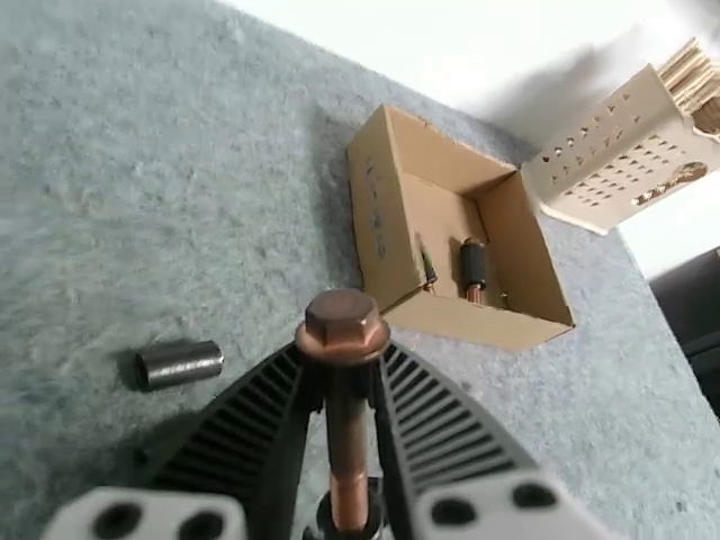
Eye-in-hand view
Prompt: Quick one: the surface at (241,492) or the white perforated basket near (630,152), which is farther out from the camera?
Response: the white perforated basket near (630,152)

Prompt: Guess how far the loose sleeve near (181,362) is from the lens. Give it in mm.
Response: about 221 millimeters

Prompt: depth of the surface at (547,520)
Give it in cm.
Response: about 7.0 centimeters

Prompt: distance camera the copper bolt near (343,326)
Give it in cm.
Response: about 11.1 centimeters

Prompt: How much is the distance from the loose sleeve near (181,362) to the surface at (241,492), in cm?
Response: about 15.0 centimeters

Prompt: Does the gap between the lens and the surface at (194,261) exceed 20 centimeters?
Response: yes

